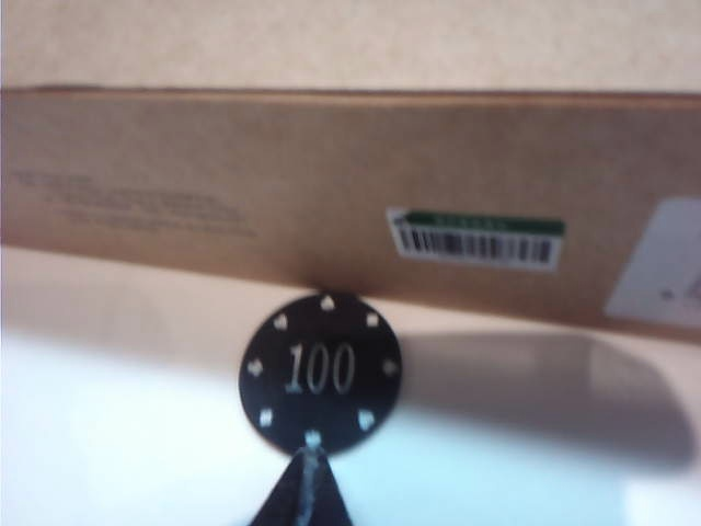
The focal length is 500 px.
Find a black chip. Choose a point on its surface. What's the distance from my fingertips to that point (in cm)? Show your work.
Where the fingertips would meet: at (310, 455), depth ≈ 9.6 cm
Black chip: at (320, 375), depth ≈ 11.6 cm
Forward = object depth - fingertip depth = 11.6 - 9.6 = 2.0 cm
Right of the fingertips ≈ 0.0 cm
Down from the fingertips ≈ -1.1 cm
Distance = sqrt(forward^2 + right^2 + down^2) = sqrt(2.0^2 + 0.0^2 + (-1.1)^2) = 2.3 cm
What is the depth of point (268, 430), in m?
0.114
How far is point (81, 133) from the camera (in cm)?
8.8
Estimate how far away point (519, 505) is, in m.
0.097
